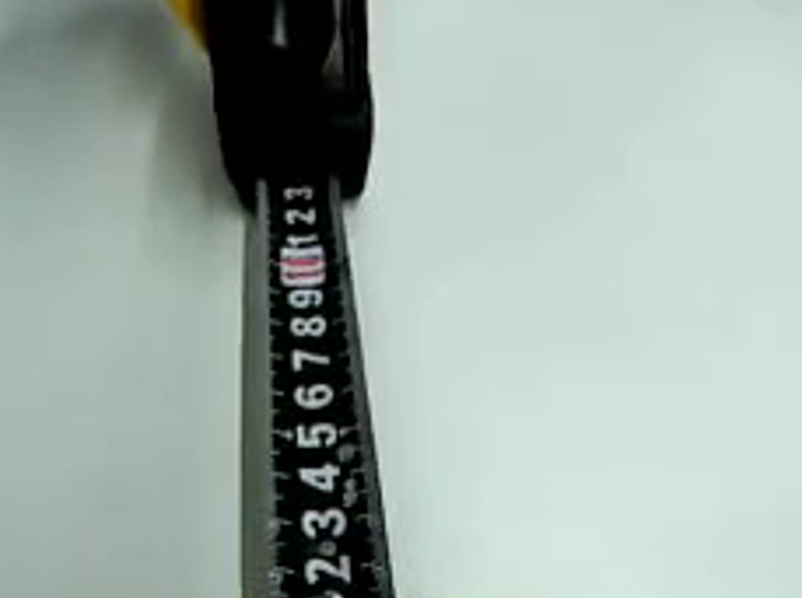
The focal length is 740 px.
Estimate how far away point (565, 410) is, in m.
0.16
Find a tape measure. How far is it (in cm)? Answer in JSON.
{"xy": [330, 589], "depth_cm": 11.9}
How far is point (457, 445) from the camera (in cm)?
15.7
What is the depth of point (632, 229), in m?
0.20
